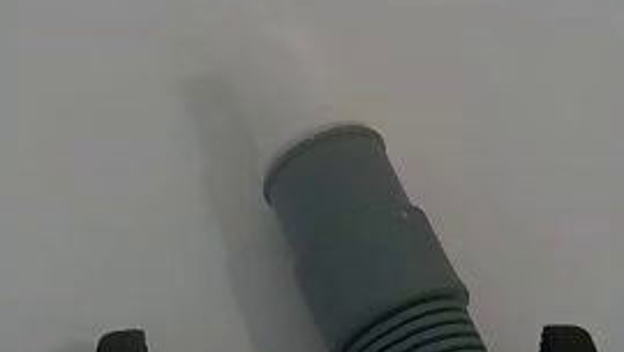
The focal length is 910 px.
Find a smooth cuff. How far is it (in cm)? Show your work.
Location: (350, 191)
Edge pixels: (292, 262), (414, 206)
Apparent span = sqrt((414 - 292)^2 + (262 - 206)^2) = 134 px
Physical span: about 2.4 cm
Depth = focal length * physical span / apparent span = 910 * 2.4 / 134 = 16.3 cm
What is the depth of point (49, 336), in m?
0.170
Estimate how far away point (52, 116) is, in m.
0.188
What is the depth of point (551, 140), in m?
0.198
